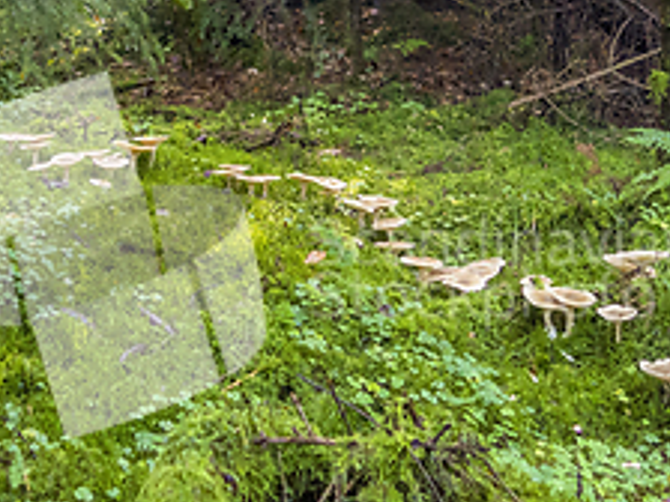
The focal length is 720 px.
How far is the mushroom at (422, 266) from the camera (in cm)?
486.9
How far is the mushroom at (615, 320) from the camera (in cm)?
423.8
